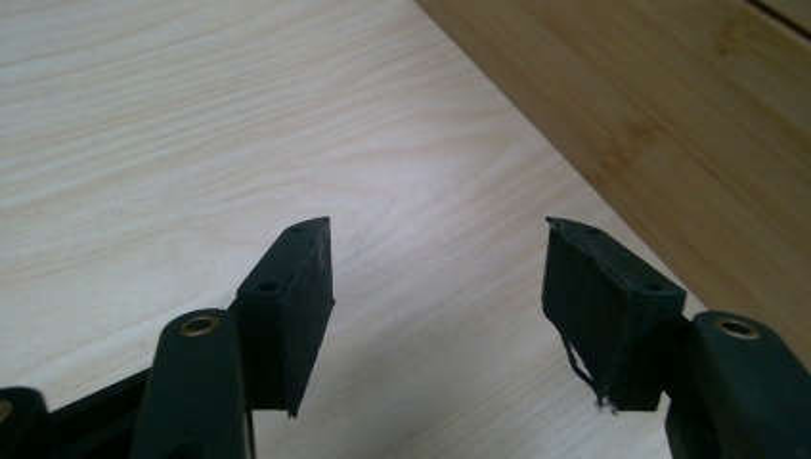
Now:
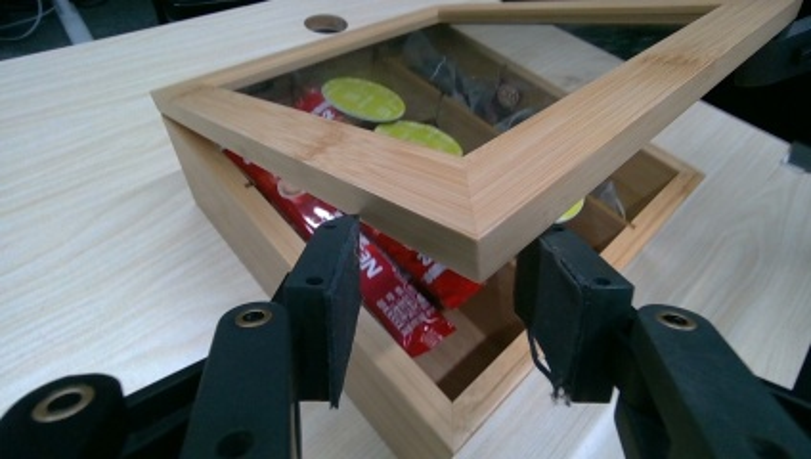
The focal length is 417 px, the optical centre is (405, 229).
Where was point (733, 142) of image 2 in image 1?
out of view
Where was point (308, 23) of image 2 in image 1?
out of view
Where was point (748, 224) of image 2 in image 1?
out of view
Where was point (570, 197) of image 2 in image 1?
moved
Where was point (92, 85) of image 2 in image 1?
out of view
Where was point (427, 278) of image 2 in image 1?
out of view
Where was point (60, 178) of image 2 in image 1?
out of view
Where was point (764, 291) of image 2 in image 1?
out of view
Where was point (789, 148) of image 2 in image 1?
out of view
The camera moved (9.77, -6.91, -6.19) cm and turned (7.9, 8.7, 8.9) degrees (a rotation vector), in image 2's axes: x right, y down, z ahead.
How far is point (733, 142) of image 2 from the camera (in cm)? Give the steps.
In image 1: out of view, so can't triangulate
Depth ≈ 40.9 cm
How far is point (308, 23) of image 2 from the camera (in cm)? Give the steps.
In image 1: out of view, so can't triangulate
Depth ≈ 48.4 cm
